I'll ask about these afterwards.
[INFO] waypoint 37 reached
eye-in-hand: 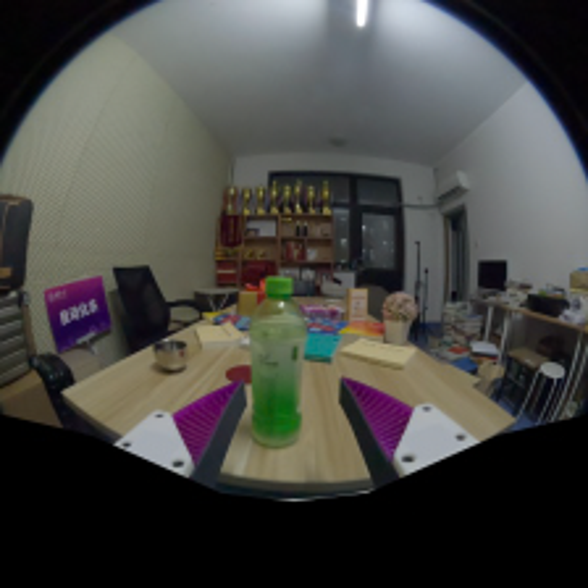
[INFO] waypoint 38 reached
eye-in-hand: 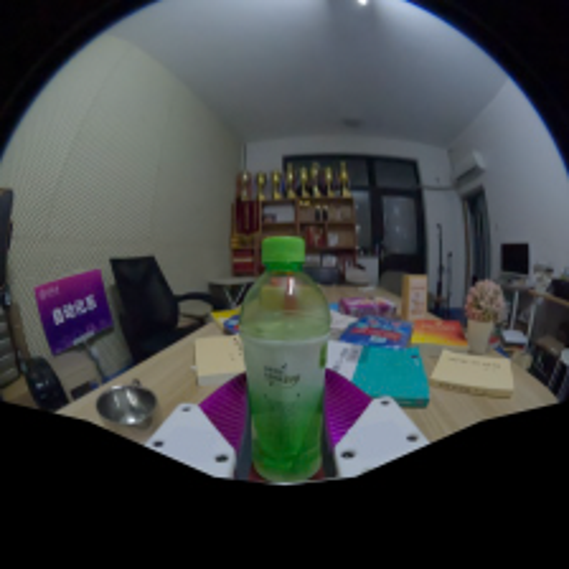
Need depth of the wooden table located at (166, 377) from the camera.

About 0.32 m from the camera.

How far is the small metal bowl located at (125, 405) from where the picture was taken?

Approximately 0.16 m.

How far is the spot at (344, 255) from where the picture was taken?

The depth is 2.99 m.

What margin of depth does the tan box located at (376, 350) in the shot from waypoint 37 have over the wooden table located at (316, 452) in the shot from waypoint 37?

Something like 0.35 m.

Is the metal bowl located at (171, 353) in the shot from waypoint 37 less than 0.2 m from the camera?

no

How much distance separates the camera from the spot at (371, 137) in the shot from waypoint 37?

Around 2.66 m.

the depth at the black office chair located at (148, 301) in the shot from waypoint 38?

Roughly 1.21 m from the viewpoint.

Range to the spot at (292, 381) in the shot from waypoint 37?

Maybe 0.25 m.

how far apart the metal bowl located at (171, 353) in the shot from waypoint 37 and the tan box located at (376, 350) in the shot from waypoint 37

Looks like 0.50 m.

